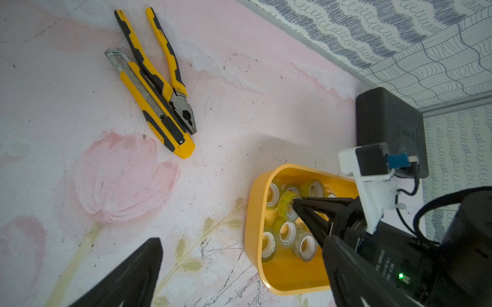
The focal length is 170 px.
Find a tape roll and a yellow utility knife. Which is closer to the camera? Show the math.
Tape roll: at (284, 228), depth ≈ 31.1 cm
Yellow utility knife: at (168, 129), depth ≈ 22.9 cm
Compare the depths: 22.9 < 31.1
Closer: yellow utility knife
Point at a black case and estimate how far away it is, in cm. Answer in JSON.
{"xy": [390, 122], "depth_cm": 41.3}
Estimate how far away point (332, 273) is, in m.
0.090
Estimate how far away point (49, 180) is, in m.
0.187
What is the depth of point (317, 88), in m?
0.408
